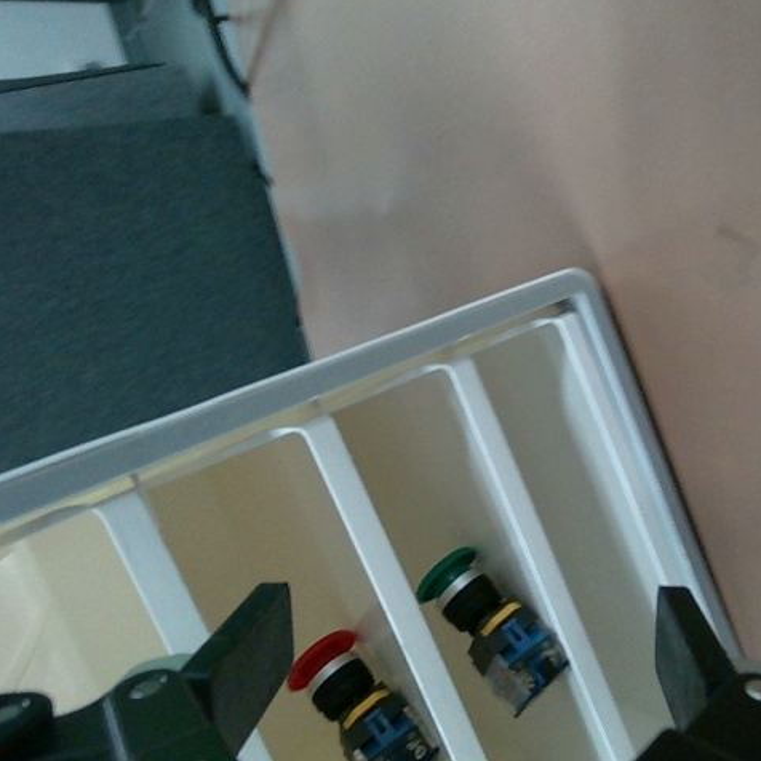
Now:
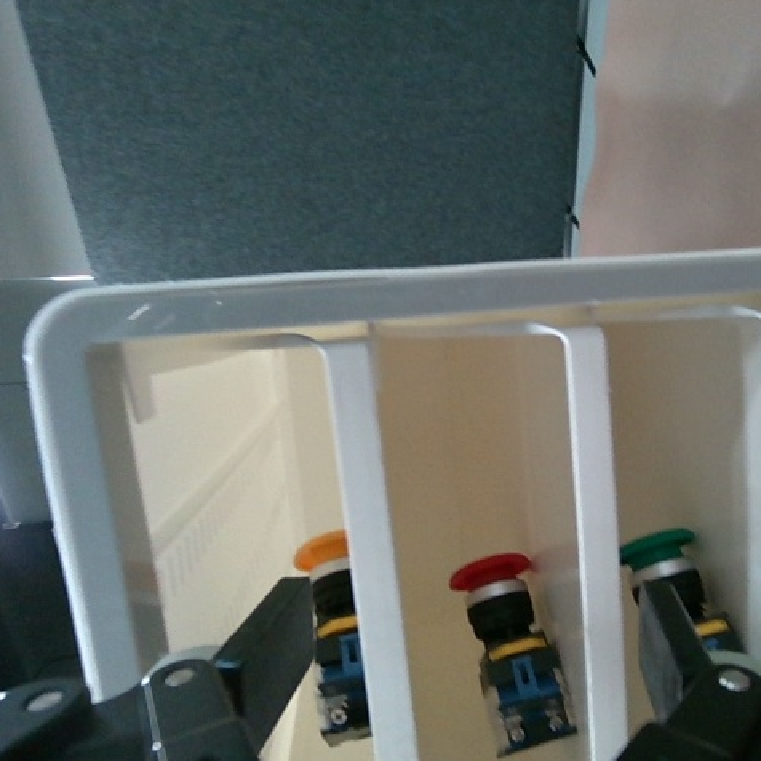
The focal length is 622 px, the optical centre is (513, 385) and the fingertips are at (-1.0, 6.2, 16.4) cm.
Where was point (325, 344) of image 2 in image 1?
[98, 505]
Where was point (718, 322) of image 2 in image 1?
[418, 381]
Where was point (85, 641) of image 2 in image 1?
out of view
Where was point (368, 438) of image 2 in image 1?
[164, 568]
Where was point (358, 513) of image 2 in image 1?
[175, 633]
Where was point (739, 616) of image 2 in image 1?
[525, 593]
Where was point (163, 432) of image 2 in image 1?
out of view
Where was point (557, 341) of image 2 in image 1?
[298, 436]
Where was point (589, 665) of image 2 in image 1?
[425, 694]
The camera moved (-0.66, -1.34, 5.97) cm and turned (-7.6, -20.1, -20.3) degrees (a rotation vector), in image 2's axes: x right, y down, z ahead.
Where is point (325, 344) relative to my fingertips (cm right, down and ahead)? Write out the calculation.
Match in image 1: (98, 505)
Lens distortion: small, but the point shifts too little to triangulate reliably
Depth ≈ 16.2 cm
Right of the camera = (x − centre x) × depth / focal length = (325 − 513) × 16.2 / 622 = -4.9 cm
Down from the camera = (y − centre y) × depth / focal length = (344 − 385) × 16.2 / 622 = -1.1 cm
Offset = (right, down, depth) − fingertips = (-4.9, -1.1, 16.2) − (-1.0, 6.2, 16.4) = (-3.9, -7.3, -0.2) cm
Between the fingers? no
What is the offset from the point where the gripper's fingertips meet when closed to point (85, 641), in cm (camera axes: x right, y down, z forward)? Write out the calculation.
Match in image 1: out of view, so can't triangulate
Depth ≈ 15.0 cm
Right of the camera ≈ -10.5 cm
Down from the camera ≈ 6.3 cm
Offset = (right, down, depth) − fingertips = (-10.5, 6.3, 15.0) − (-1.0, 6.2, 16.4) = (-9.5, 0.1, -1.4) cm
Between the fingers? no
